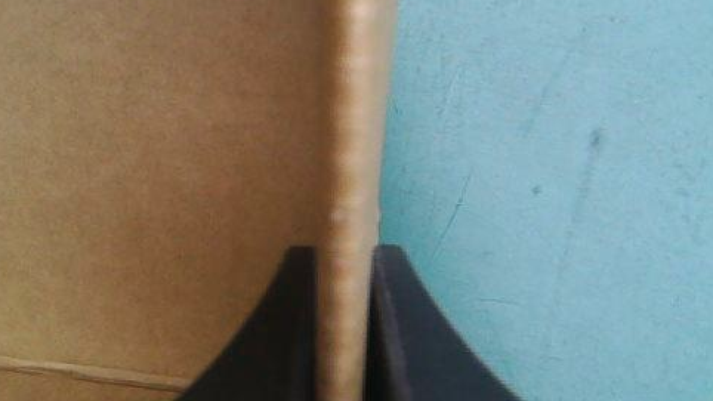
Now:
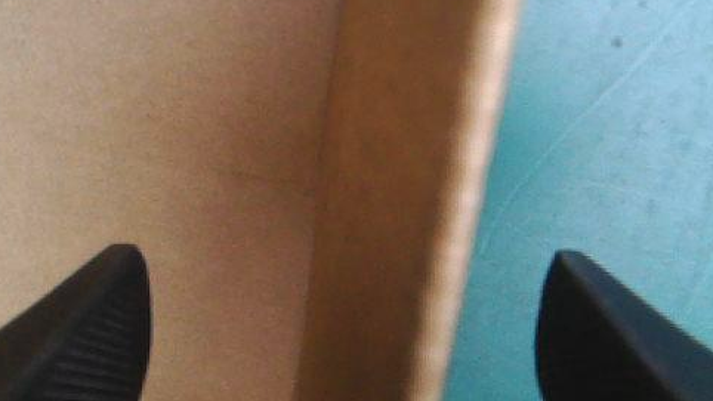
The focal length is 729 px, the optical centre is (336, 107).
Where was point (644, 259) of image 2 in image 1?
[418, 93]
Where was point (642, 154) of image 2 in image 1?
[410, 44]
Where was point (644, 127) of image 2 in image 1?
[408, 33]
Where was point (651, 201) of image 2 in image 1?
[417, 66]
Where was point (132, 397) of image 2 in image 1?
on the gripper
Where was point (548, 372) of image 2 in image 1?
on the gripper
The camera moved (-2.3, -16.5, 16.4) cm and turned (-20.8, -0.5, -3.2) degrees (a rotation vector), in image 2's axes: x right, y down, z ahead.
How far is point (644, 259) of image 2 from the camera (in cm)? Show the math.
In image 1: (418, 93)
Lens distortion: small
With the camera's turn undone = (418, 93) rotated by (20.8, 0.5, 3.2) degrees = (440, -181)
Shift in y = -181 - 259 = -440 px
Pixels from centre = -181 - 107 = -288 px
Depth = (focal length · move down - pixels from centre · move ahead) / shift = (729 · (-16.5) - (-288) · 16.4) / (-440) = (-12028.5 - (-4723.2)) / (-440) = -7305.3 / (-440) = 16.6 cm
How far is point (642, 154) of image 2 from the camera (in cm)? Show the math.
In image 1: (410, 44)
Lens distortion: small
With the camera's turn undone = (410, 44) rotated by (20.8, 0.5, 3.2) degrees = (436, -239)
Shift in y = -239 - 154 = -393 px
Pixels from centre = -239 - 107 = -346 px
Depth = (focal length · move down - pixels from centre · move ahead) / shift = (729 · (-16.5) - (-346) · 16.4) / (-393) = (-12028.5 - (-5674.4)) / (-393) = -6354.1 / (-393) = 16.2 cm
